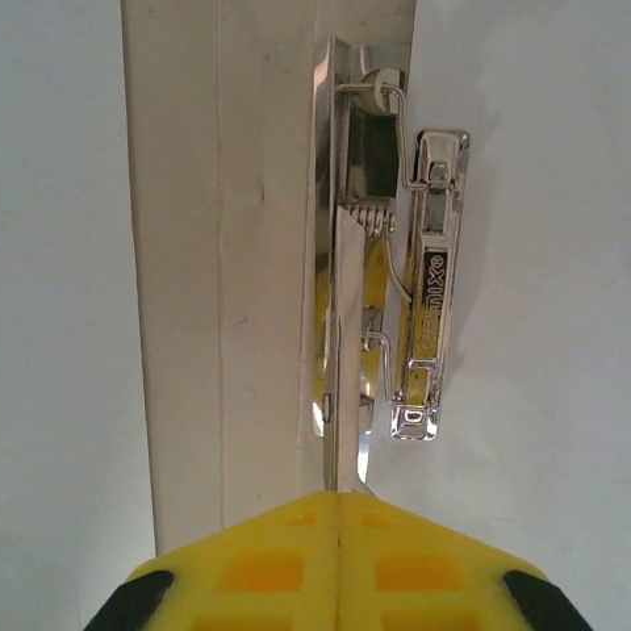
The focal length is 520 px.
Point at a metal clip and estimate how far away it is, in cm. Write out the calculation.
Position in the image: (362, 158)
Opposite edges: (315, 264), (454, 265)
Span in the image = √((454 - 315)² + (265 - 264)²) = 139 px
Actual span ≈ 2.8 cm
Depth = focal length × actual span / span in the image = 520 × 2.8 / 139 = 10.5 cm
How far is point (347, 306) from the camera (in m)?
0.10
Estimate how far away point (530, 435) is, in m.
0.12
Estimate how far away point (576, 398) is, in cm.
11.7
